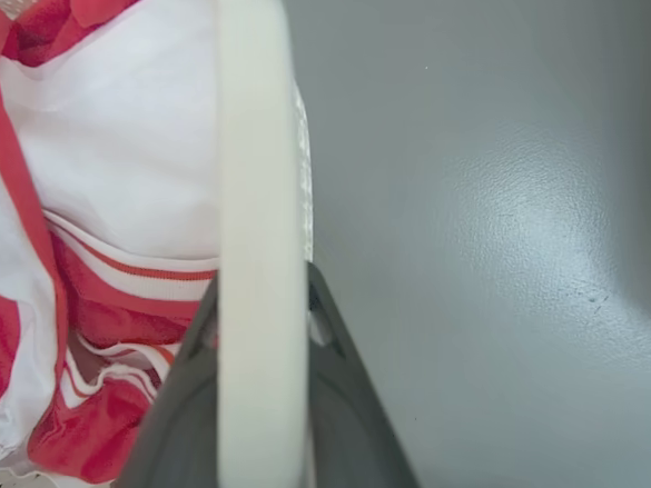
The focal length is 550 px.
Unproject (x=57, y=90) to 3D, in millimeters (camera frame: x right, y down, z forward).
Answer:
(-82, -48, 158)

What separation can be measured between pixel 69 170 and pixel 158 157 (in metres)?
0.028

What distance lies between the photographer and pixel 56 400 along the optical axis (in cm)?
17.0

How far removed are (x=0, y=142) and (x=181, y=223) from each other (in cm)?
5.9

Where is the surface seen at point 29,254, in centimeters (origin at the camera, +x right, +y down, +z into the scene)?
(-8.9, 0.3, 15.4)

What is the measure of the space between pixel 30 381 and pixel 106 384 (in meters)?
0.024

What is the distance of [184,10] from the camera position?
152 mm

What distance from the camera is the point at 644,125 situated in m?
0.305

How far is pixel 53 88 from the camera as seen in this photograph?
158mm

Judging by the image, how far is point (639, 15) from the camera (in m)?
0.292

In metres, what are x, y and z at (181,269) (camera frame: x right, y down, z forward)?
(-0.042, 0.008, 0.157)

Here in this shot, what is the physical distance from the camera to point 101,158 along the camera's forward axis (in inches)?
6.09

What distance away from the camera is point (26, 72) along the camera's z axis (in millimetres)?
161

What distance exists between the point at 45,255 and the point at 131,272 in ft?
0.091

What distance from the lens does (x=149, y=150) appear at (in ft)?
0.510

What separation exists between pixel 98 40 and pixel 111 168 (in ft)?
0.131

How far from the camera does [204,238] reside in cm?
15.6
